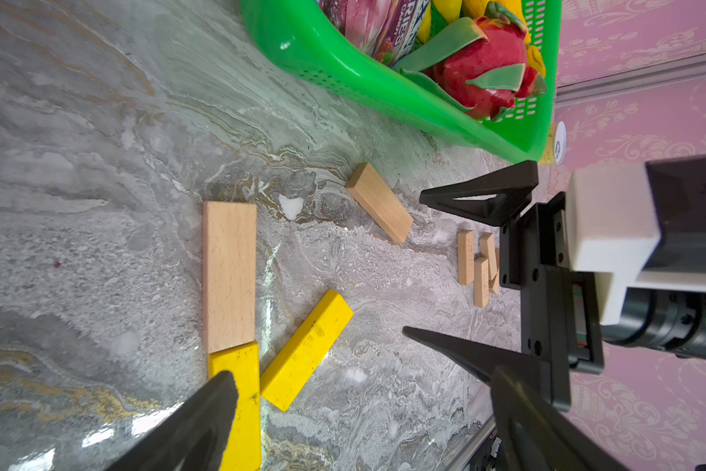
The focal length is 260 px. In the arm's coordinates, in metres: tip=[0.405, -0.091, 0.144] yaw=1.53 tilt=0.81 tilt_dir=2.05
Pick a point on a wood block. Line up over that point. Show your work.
Wood block: pixel (368, 188)
Going straight down, the gripper lands at: (249, 297)
Gap right in the picture ≈ 0.110 m
Gap up in the picture ≈ 0.072 m
Picture right, in the arm's axes = (cos(yaw), sin(yaw)) = (cos(1.53), sin(1.53)) = (0.041, 0.999)
Picture up, in the arm's axes = (-sin(yaw), cos(yaw)) = (-0.999, 0.041)
Move = gap right × picture right + gap up × picture up = 0.110 × (0.041, 0.999) + 0.072 × (-0.999, 0.041) = (-0.067, 0.113) m
Goal = tip + move = (0.405, -0.091) + (-0.067, 0.113) = (0.338, 0.022) m
Distance to move = √((-0.067)² + 0.113²) = 0.131 m
Lined up to begin with (within 0.02 m)? 0.131 ≥ 0.02, so no
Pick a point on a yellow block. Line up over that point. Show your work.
Yellow block: pixel (284, 378)
Going straight down, the gripper lands at: (249, 297)
Gap right in the picture ≈ 0.024 m
Gap up in the picture ≈ -0.067 m
Picture right, in the arm's axes = (cos(yaw), sin(yaw)) = (cos(1.53), sin(1.53)) = (0.041, 0.999)
Picture up, in the arm's axes = (-sin(yaw), cos(yaw)) = (-0.999, 0.041)
Move = gap right × picture right + gap up × picture up = 0.024 × (0.041, 0.999) + (-0.067) × (-0.999, 0.041) = (0.068, 0.021) m
Goal = tip + move = (0.405, -0.091) + (0.068, 0.021) = (0.473, -0.070) m
Distance to move = √(0.068² + 0.021²) = 0.071 m
Lined up to begin with (within 0.02 m)? 0.071 ≥ 0.02, so no
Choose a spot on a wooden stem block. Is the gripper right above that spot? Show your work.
Wooden stem block: pixel (465, 238)
Going straight down, the gripper lands at: (249, 297)
Gap right in the picture ≈ 0.304 m
Gap up in the picture ≈ 0.011 m
Picture right, in the arm's axes = (cos(yaw), sin(yaw)) = (cos(1.53), sin(1.53)) = (0.041, 0.999)
Picture up, in the arm's axes = (-sin(yaw), cos(yaw)) = (-0.999, 0.041)
Move = gap right × picture right + gap up × picture up = 0.304 × (0.041, 0.999) + 0.011 × (-0.999, 0.041) = (0.001, 0.304) m
Goal = tip + move = (0.405, -0.091) + (0.001, 0.304) = (0.406, 0.213) m
Distance to move = √(0.001² + 0.304²) = 0.304 m
Lined up (within 0.02 m)? 0.304 ≥ 0.02, so no
